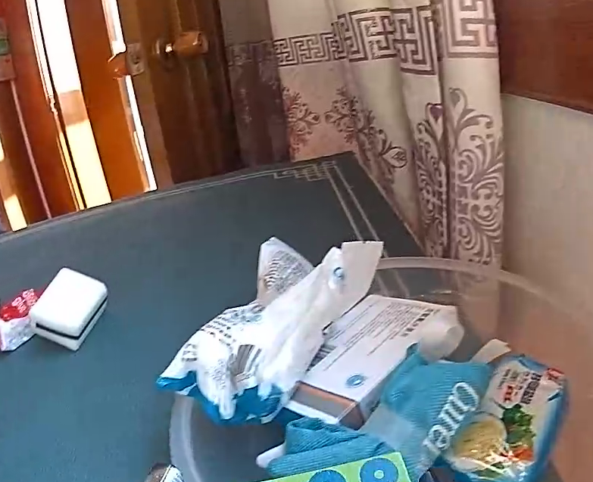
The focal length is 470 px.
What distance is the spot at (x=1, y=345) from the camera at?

332 mm

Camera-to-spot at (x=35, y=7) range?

1296 mm

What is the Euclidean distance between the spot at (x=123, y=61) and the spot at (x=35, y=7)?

940 mm

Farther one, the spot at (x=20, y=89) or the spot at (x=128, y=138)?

The spot at (x=128, y=138)

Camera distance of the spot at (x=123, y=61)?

770 mm

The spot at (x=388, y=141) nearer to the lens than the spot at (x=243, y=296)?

No

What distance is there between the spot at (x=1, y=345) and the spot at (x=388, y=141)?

390 mm

